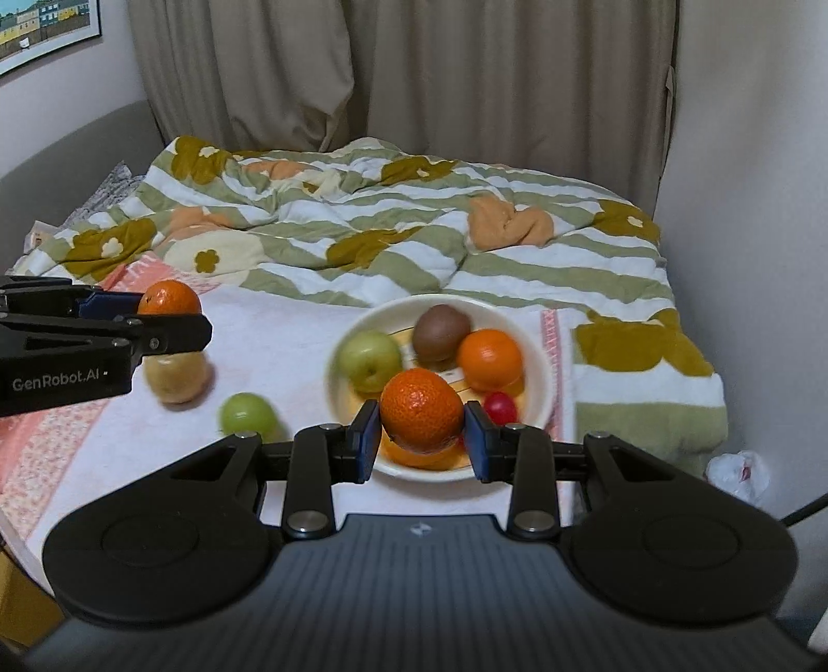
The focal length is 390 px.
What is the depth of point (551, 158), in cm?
127.8
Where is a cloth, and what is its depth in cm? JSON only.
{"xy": [564, 87], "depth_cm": 106.8}
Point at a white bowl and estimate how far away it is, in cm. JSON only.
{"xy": [395, 316], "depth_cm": 38.7}
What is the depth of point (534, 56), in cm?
102.4
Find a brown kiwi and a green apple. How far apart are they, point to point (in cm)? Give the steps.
Brown kiwi: at (441, 327), depth ≈ 35.0 cm
Green apple: at (369, 357), depth ≈ 31.2 cm
Offset across the image ≈ 6.5 cm
Depth offset = 35.0 − 31.2 = 3.8 cm
Total distance = √(offset across the image² + depth offset²) = √(6.5² + 3.8²) = 7.5 cm
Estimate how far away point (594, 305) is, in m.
0.690
